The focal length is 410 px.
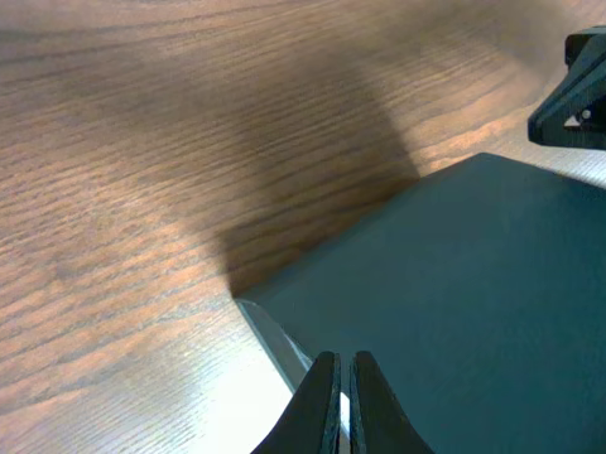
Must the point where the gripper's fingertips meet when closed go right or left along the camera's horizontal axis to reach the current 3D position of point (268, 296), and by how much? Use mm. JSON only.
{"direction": "left", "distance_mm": 28}

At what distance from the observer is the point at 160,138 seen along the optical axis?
303mm

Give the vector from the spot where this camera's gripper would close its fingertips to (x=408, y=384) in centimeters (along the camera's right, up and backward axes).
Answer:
(3.7, -3.4, -7.9)

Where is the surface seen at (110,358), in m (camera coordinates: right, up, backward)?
(-0.123, -0.085, -0.277)

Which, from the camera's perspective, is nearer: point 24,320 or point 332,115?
point 24,320

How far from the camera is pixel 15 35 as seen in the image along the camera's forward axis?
28.2cm

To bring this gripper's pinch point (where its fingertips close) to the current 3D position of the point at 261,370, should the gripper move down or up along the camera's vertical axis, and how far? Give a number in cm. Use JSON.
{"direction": "down", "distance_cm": 7.2}

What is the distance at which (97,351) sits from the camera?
0.275 metres

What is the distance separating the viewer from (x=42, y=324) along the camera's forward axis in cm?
26.7

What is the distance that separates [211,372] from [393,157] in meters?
0.233

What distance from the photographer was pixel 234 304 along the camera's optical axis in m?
0.306

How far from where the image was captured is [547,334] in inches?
6.70

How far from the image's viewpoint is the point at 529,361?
6.43 inches

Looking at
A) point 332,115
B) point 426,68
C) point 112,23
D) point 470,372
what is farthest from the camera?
point 426,68

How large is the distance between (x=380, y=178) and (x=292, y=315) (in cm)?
18.0

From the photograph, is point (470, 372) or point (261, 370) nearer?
point (470, 372)

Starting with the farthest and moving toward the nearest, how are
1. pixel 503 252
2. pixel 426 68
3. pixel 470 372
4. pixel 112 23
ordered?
pixel 426 68 → pixel 112 23 → pixel 503 252 → pixel 470 372

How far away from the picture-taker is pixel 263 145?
32.8 cm

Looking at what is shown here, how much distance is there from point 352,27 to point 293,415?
0.373 metres

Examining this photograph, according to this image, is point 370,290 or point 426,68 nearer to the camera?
point 370,290

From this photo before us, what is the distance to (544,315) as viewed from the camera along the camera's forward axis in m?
0.178

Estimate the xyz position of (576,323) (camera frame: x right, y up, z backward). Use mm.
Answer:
(122, -43, -170)

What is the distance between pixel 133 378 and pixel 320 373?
0.790 ft

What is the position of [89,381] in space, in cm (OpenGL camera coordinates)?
(-13.4, -9.8, -27.1)

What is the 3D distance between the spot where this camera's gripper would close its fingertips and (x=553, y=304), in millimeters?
139

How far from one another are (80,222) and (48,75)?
0.100 m

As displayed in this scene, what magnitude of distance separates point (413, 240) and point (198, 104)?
0.189 meters
